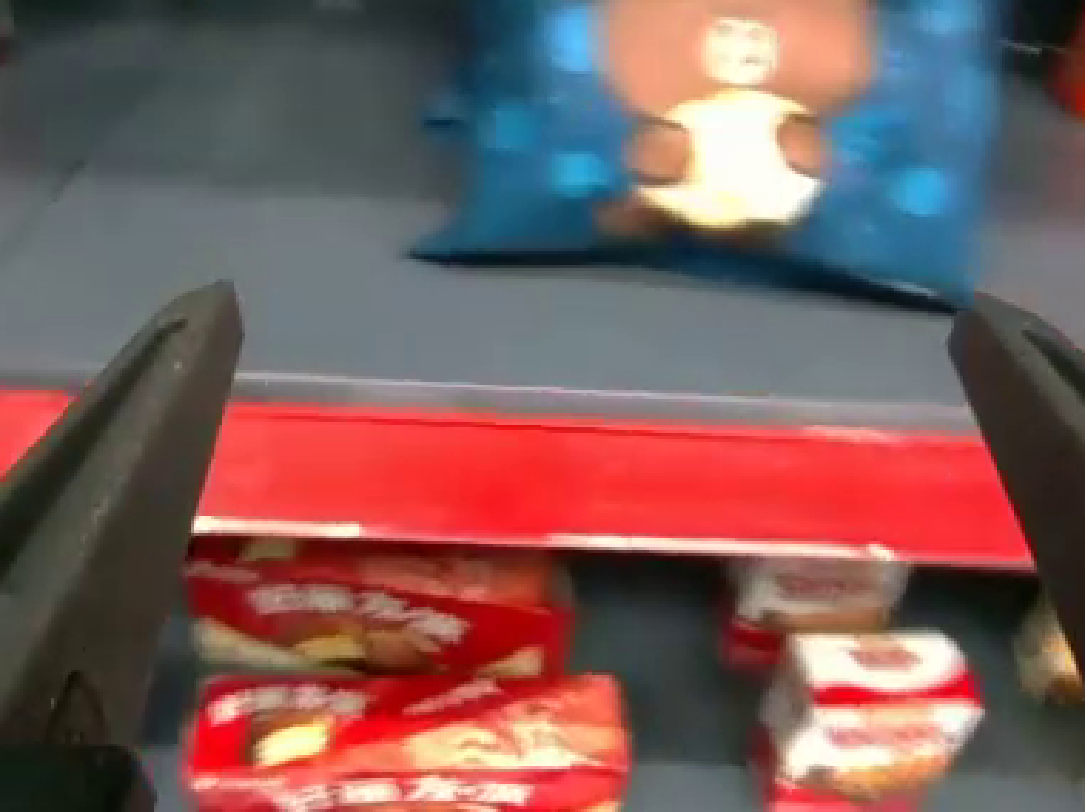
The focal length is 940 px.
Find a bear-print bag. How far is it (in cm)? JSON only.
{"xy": [727, 84], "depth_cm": 28.6}
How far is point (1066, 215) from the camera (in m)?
0.396
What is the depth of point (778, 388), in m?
0.290
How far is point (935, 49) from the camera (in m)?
0.293
